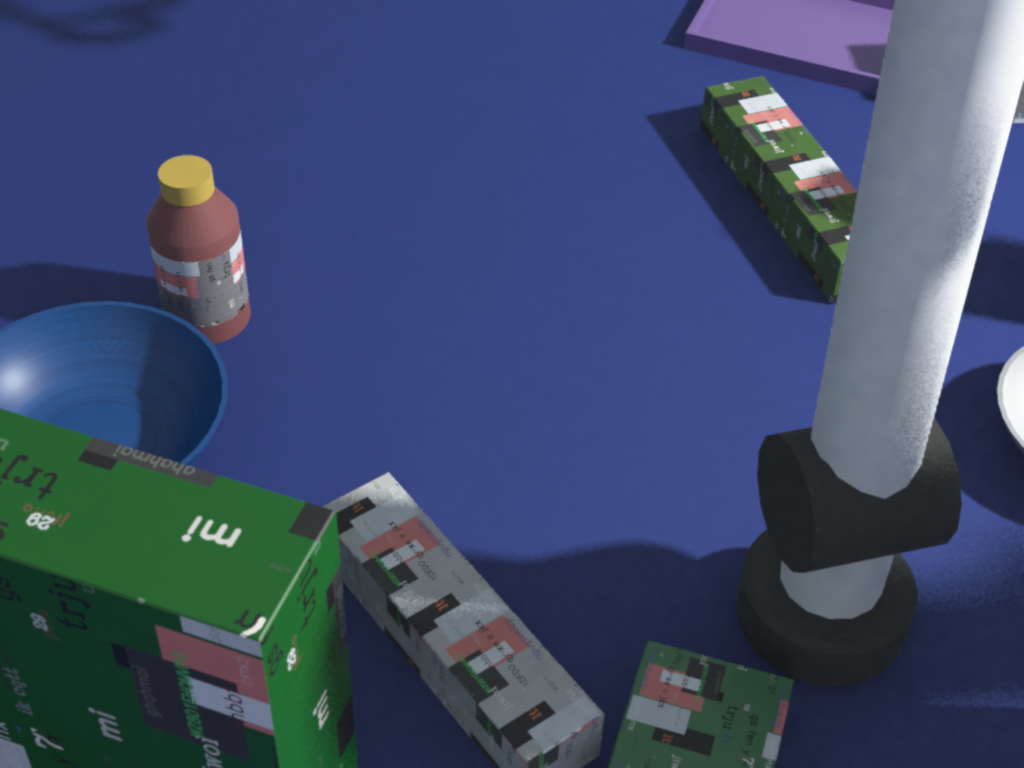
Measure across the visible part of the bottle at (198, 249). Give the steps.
Real size ≈ 5.1 cm
Edges: (152, 256), (241, 243)
Size in pixels = √((241 − 152)² + (256 − 243)²) = 90 px
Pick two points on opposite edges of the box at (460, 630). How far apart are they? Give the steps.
Real size ≈ 5.5 cm
Edges: (416, 670), (498, 597)
Size in pixels = √((498 − 416)² + (670 − 597)²) = 110 px
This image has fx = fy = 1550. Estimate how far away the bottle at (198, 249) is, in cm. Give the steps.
Depth = focal length × real size / size in pixels = 1550 × 5.1 / 90 = 87.8 cm
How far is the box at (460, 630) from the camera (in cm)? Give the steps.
Depth = focal length × real size / size in pixels = 1550 × 5.5 / 110 = 77.5 cm
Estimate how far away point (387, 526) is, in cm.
79.6
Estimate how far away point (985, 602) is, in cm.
81.9
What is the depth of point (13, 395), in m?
0.885
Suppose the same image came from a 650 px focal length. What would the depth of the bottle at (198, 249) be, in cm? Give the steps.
Depth = focal length × real size / size in pixels = 650 × 5.1 / 90 = 36.8 cm
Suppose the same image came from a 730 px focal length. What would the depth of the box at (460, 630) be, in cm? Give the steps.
Depth = focal length × real size / size in pixels = 730 × 5.5 / 110 = 36.5 cm
